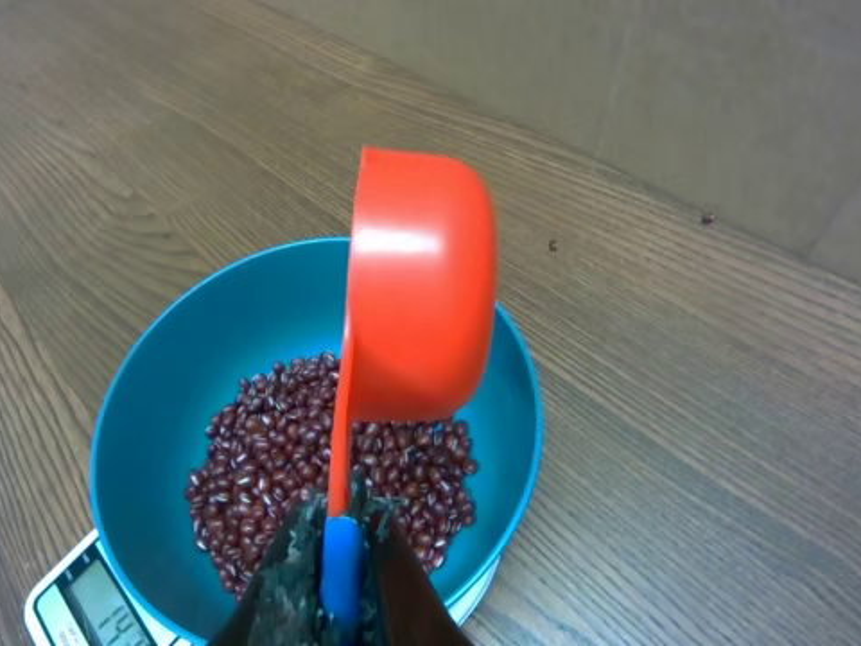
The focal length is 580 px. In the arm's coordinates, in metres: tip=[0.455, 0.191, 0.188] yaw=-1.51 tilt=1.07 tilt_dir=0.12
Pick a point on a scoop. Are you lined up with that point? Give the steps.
Scoop: pixel (420, 271)
Going straight down, the gripper lands: below the image
Error right in the image: about 0.013 m
Error up in the image: about 0.039 m
Image right, in the arm's axes = (cos(yaw), sin(yaw)) = (cos(-1.51), sin(-1.51)) = (0.061, -0.998)
Image up, in the arm's axes = (-sin(yaw), cos(yaw)) = (0.998, 0.061)
Move = error right * image right + error up * image up = 0.013 * (0.061, -0.998) + 0.039 * (0.998, 0.061) = (0.040, -0.011) m
Target = tip + move = (0.455, 0.191) + (0.040, -0.011) = (0.495, 0.180) m
Distance to move = sqrt(0.040^2 + (-0.011)^2) = 0.041 m
Lined up (within 0.02 m)? 0.041 >= 0.02, so no
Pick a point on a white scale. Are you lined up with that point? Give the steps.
White scale: pixel (81, 611)
Going straight down, the gripper lands: below the image
Error right in the image: about -0.150 m
Error up in the image: about 0.021 m
Image right, in the arm's axes = (cos(yaw), sin(yaw)) = (cos(-1.51), sin(-1.51)) = (0.061, -0.998)
Image up, in the arm's axes = (-sin(yaw), cos(yaw)) = (0.998, 0.061)
Move = error right * image right + error up * image up = -0.150 * (0.061, -0.998) + 0.021 * (0.998, 0.061) = (0.012, 0.151) m
Target = tip + move = (0.455, 0.191) + (0.012, 0.151) = (0.467, 0.342) m
Distance to move = sqrt(0.012^2 + 0.151^2) = 0.151 m
Lined up (within 0.02 m)? 0.151 >= 0.02, so no
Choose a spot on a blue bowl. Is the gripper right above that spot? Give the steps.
Blue bowl: pixel (257, 316)
Going straight down, the gripper lands: below the image
Error right in the image: about -0.063 m
Error up in the image: about 0.138 m
Image right, in the arm's axes = (cos(yaw), sin(yaw)) = (cos(-1.51), sin(-1.51)) = (0.061, -0.998)
Image up, in the arm's axes = (-sin(yaw), cos(yaw)) = (0.998, 0.061)
Move = error right * image right + error up * image up = -0.063 * (0.061, -0.998) + 0.138 * (0.998, 0.061) = (0.134, 0.071) m
Target = tip + move = (0.455, 0.191) + (0.134, 0.071) = (0.589, 0.262) m
Distance to move = sqrt(0.134^2 + 0.071^2) = 0.152 m
Lined up (within 0.02 m)? 0.152 >= 0.02, so no
